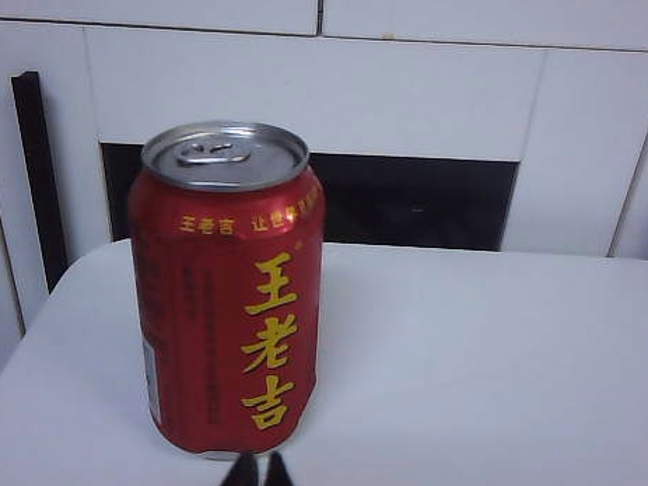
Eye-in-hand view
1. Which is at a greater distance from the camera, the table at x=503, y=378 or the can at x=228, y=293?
The table
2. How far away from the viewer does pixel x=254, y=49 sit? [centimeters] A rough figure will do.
Approx. 35cm
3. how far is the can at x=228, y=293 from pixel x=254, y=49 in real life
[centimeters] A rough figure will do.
Approx. 20cm
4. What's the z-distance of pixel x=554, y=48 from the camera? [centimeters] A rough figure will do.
Approx. 35cm
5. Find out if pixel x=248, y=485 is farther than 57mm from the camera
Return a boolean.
True
